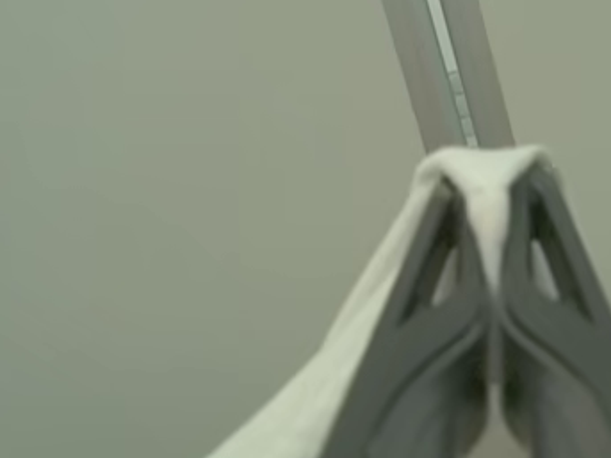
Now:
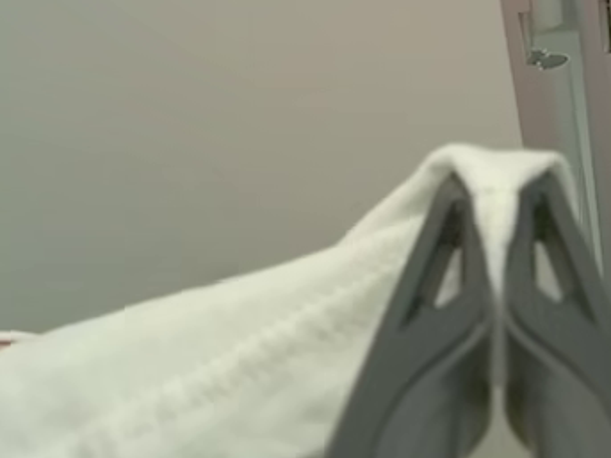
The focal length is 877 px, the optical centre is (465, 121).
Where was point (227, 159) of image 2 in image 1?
[250, 368]
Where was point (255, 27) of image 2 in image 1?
[267, 268]
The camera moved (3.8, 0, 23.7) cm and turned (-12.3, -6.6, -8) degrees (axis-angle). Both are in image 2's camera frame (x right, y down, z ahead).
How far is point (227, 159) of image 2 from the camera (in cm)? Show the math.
Match in image 1: (250, 368)
Lens distortion: small
Corrected for the turn = (250, 368) rotated by (12.3, 6.6, 8) degrees = (342, 147)
Disparity in x = 342 - 227 = 115 px
Pixels from centre = 342 - 465 = -123 px
Depth = (focal length * move right - pixels from centre * move ahead) / disparity = (877 * 3.8 - (-123) * 23.7) / 115 = (3332.6 - (-2915.1)) / 115 = 6247.7 / 115 = 54.3 cm
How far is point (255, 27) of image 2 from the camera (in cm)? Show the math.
Match in image 1: (267, 268)
Lens distortion: small
Corrected for the turn = (267, 268) rotated by (12.3, 6.6, 8) degrees = (367, 57)
Disparity in x = 367 - 255 = 112 px
Pixels from centre = 367 - 465 = -98 px
Depth = (focal length * move right - pixels from centre * move ahead) / disparity = (877 * 3.8 - (-98) * 23.7) / 112 = (3332.6 - (-2322.6)) / 112 = 5655.2 / 112 = 50.5 cm
